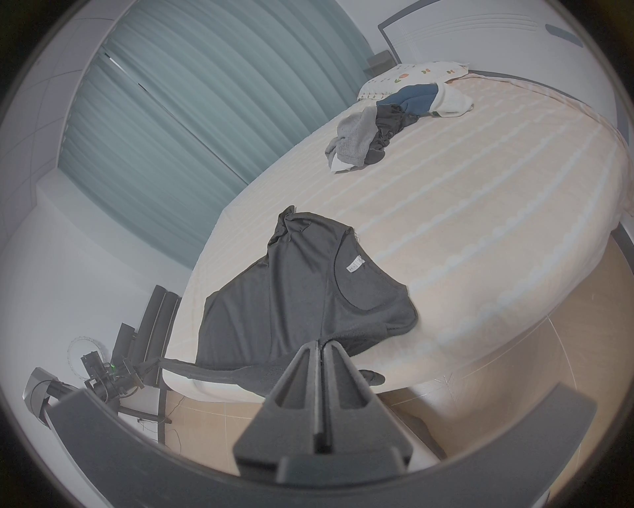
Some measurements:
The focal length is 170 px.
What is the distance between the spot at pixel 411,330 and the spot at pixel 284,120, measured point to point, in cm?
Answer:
around 169.9 cm
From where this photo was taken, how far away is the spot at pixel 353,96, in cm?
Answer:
around 119.0 cm
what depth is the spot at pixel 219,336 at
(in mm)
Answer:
around 415 mm
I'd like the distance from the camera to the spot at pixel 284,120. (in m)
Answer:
around 1.257 m
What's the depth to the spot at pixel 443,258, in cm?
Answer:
around 20.6 cm
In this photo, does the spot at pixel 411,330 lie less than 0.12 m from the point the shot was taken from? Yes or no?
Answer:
no
